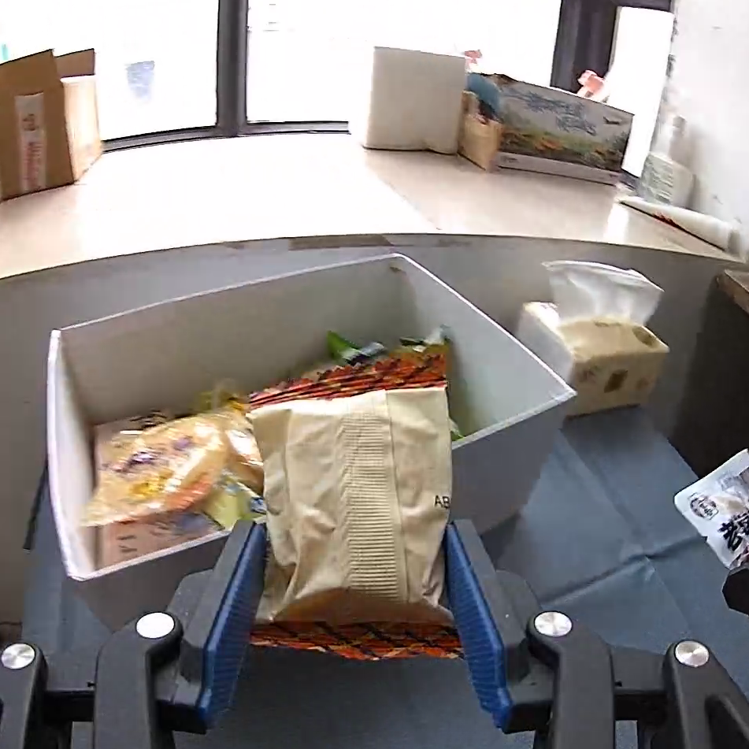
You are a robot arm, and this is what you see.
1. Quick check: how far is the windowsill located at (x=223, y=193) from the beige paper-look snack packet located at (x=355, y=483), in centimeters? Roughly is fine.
48 centimeters
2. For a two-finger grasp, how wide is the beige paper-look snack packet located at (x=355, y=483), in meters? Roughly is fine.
0.05 meters
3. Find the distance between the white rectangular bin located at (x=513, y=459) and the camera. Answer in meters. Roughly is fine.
0.28 meters
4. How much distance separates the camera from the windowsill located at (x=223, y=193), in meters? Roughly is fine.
0.49 meters
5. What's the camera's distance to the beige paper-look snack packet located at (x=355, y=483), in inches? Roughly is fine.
5 inches
